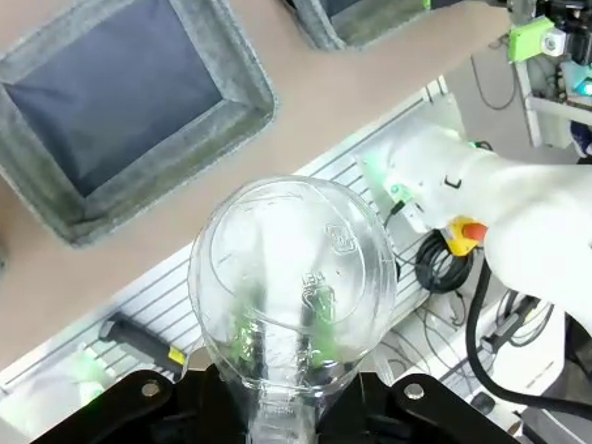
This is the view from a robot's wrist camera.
### Between pixel x=488, y=337 and pixel x=35, y=94, which is at greater depth? Answer in a sentence.
Of pixel x=488, y=337 and pixel x=35, y=94, the camera is farther from pixel x=488, y=337.

### Quick check: how far is pixel x=195, y=59 from pixel x=591, y=395? Answer in a sentence.
Pixel x=195, y=59 and pixel x=591, y=395 sit about 262.8 cm from each other.

### Depth estimate for pixel x=434, y=257, please. Answer in a sentence.
The camera sees pixel x=434, y=257 at a depth of 98.3 cm.

### For pixel x=591, y=395 and pixel x=195, y=59, whose distance to the camera is larger? Answer in a sentence.
Of the two, pixel x=591, y=395 and pixel x=195, y=59, the farther is pixel x=591, y=395.

### How much distance lies between pixel x=60, y=128 and pixel x=84, y=55, point to point? Answer in a sentence.
The distance separating pixel x=60, y=128 and pixel x=84, y=55 is roughly 8.7 cm.

### Is pixel x=60, y=128 less than 20 cm away from where the picture was taken?
no

### distance from camera to pixel x=84, y=55? Answer in a sentence.
Pixel x=84, y=55 sits 46.1 cm from the camera.

